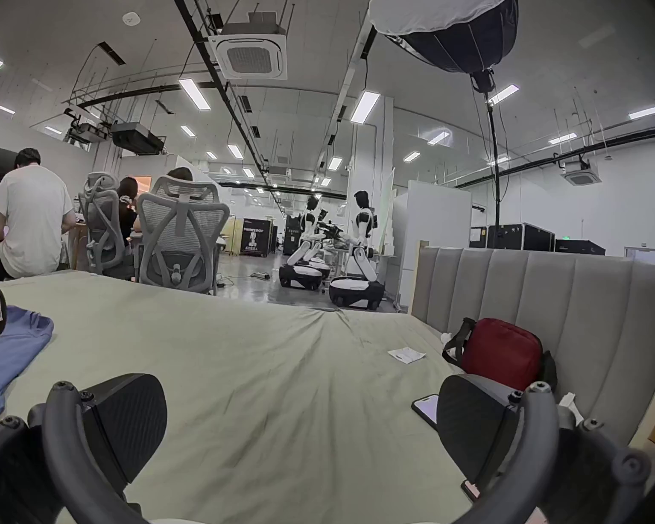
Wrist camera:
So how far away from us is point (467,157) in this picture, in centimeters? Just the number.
650.4
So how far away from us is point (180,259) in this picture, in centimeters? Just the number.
118.2
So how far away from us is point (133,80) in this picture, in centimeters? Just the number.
358.4
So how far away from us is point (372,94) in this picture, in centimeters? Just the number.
340.6
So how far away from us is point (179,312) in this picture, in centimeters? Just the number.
74.3
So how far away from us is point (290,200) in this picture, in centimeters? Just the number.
728.5
